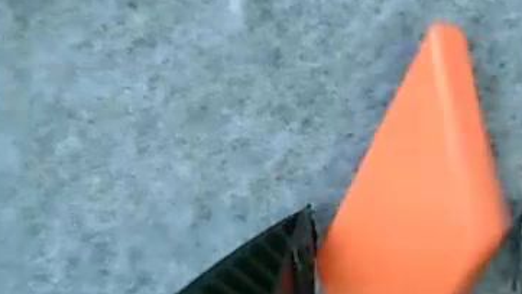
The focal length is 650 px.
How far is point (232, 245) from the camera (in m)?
0.124
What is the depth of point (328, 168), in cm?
11.7
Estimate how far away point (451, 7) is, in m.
0.104
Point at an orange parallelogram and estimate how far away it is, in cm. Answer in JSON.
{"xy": [424, 219], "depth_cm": 10.5}
